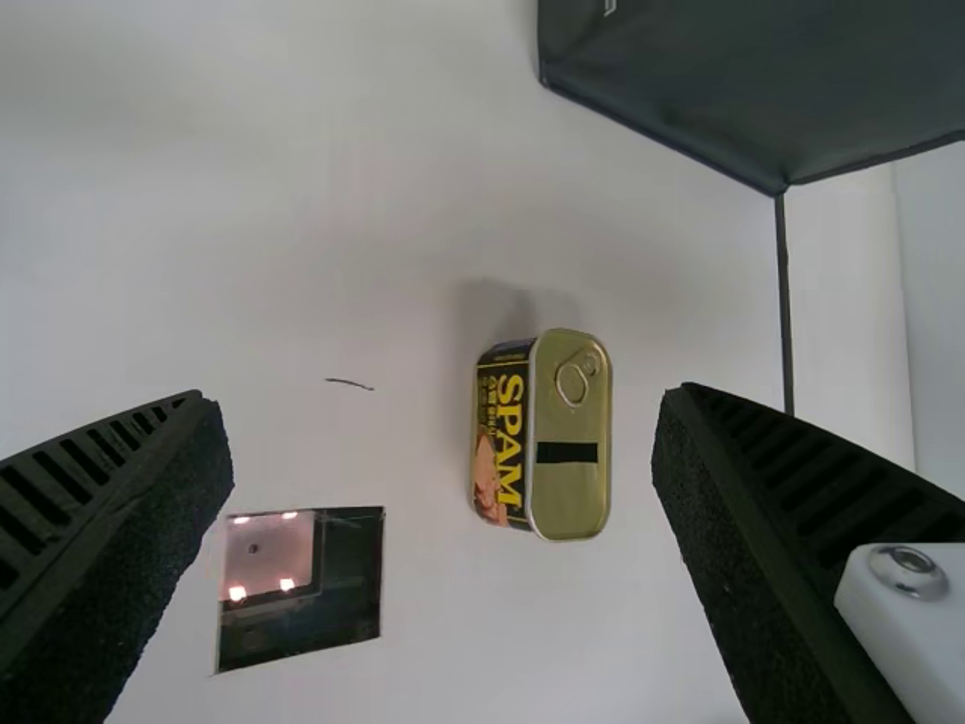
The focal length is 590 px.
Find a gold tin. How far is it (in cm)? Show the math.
Pixel: (545, 388)
Opposite edges: (539, 536), (542, 334)
Span in the image = sqrt((542 - 539)^2 + (536 - 334)^2) = 202 px
Actual span ≈ 9.1 cm
Depth = focal length * actual span / span in the image = 590 * 9.1 / 202 = 26.6 cm
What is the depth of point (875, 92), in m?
0.351
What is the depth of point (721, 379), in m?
0.435
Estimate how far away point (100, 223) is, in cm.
21.4
